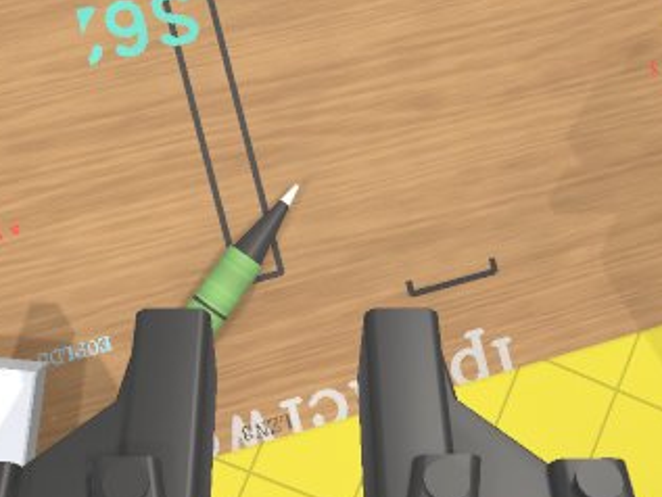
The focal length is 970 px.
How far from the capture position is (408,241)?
0.329 metres

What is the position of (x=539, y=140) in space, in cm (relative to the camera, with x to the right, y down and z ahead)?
(7.2, -3.7, 33.6)

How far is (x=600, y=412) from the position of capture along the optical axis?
341 millimetres

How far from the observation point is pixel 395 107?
1.075 feet

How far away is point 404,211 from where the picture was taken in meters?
0.328

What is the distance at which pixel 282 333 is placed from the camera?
322 millimetres

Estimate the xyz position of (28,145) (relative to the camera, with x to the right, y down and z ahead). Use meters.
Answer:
(-0.097, -0.033, 0.309)

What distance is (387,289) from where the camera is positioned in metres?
0.327

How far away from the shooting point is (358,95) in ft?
1.068

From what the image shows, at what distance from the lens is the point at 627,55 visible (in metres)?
0.341

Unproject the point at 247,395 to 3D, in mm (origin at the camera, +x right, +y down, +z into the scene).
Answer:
(-28, 49, 320)

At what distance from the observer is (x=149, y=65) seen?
31.5cm
